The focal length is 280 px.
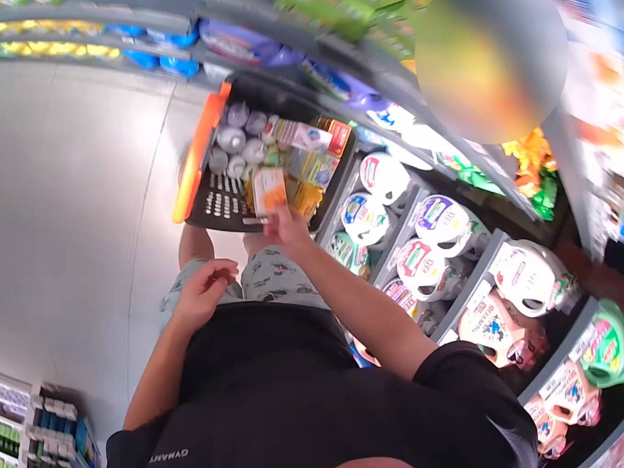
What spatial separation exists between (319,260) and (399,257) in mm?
652

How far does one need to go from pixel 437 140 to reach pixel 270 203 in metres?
0.636

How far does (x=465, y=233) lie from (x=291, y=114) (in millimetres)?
714

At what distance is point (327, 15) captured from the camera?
0.791 feet

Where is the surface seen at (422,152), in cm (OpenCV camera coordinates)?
(40.4, -29.4, 94.1)

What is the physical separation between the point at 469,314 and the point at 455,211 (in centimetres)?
35.8

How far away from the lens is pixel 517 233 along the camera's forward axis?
46.78 inches

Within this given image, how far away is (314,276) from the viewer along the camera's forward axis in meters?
0.521

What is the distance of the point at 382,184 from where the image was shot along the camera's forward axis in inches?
48.36

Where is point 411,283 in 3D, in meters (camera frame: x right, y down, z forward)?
(0.397, 0.191, 1.065)

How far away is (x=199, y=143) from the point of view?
1.241 feet

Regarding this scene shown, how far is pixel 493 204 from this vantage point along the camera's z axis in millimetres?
1186

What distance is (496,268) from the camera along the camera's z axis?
724 millimetres

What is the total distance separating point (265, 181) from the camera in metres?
0.604

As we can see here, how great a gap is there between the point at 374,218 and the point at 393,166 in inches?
9.58

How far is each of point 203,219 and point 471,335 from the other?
0.874 metres

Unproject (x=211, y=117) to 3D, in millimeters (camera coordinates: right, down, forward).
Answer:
(-144, -174, 375)

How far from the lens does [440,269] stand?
0.958 meters
